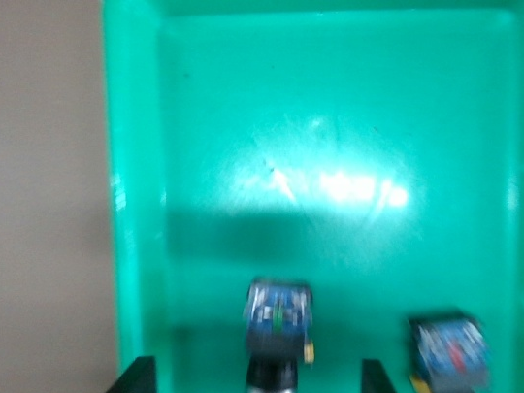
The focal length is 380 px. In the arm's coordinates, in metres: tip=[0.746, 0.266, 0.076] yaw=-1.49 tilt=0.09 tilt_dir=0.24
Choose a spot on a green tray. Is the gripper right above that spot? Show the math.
Green tray: pixel (376, 150)
Going straight down, the gripper lands at: (267, 343)
Offset right in the picture ≈ 0.066 m
Offset up in the picture ≈ 0.107 m
Picture right, in the arm's axes = (cos(yaw), sin(yaw)) = (cos(-1.49), sin(-1.49)) = (0.081, -0.997)
Picture up, in the arm's axes = (-sin(yaw), cos(yaw)) = (0.997, 0.081)
Move = offset right × picture right + offset up × picture up = 0.066 × (0.081, -0.997) + 0.107 × (0.997, 0.081) = (0.112, -0.057) m
New position = tip + move = (0.746, 0.266) + (0.112, -0.057) = (0.858, 0.209) m
Distance to move = √(0.112² + (-0.057)²) = 0.126 m
Lined up (within 0.02 m)? 0.126 ≥ 0.02, so no
